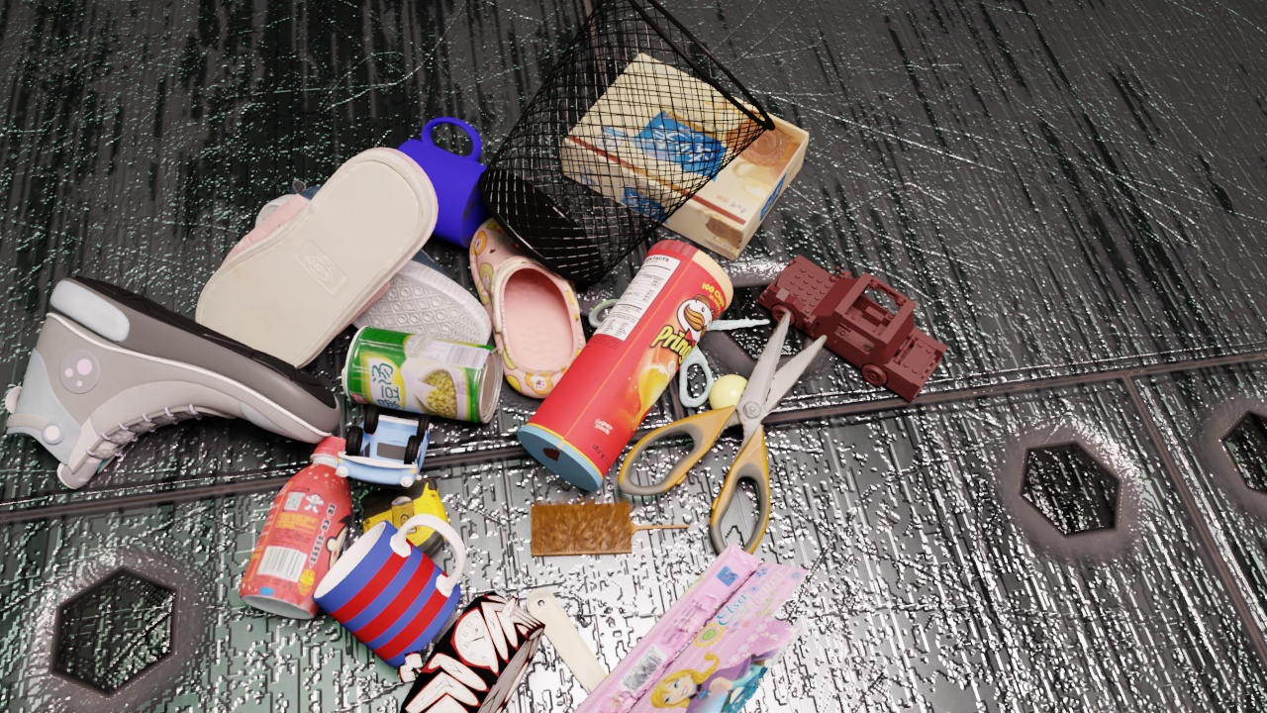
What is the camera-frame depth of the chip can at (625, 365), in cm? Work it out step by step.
Edges: (706, 253), (551, 470)
Real span across the line of sight ≈ 22.8 cm
Apparent span = sqrt((706 - 551)^2 + (470 - 253)^2) = 267 px
Focal length ≈ 910 px
Distance from the camera = focal length * real span / apparent span = 910 * 22.8 / 267 = 77.7 cm
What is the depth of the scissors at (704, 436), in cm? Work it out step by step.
Edges: (825, 339), (709, 526)
Real span across the line of sight ≈ 18.6 cm
Apparent span = sqrt((825 - 709)^2 + (526 - 339)^2) = 220 px
Distance from the camera = focal length * real span / apparent span = 910 * 18.6 / 220 = 76.9 cm
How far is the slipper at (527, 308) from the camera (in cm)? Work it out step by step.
Edges: (490, 218), (547, 395)
Real span across the line of sight ≈ 16.8 cm
Apparent span = sqrt((547 - 490)^2 + (395 - 218)^2) = 186 px
Distance from the camera = focal length * real span / apparent span = 910 * 16.8 / 186 = 82.2 cm
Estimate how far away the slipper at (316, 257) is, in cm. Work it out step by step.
Edges: (405, 153), (244, 344)
Real span across the line of sight ≈ 20.5 cm
Apparent span = sqrt((405 - 244)^2 + (344 - 153)^2) = 250 px
Distance from the camera = focal length * real span / apparent span = 910 * 20.5 / 250 = 74.6 cm
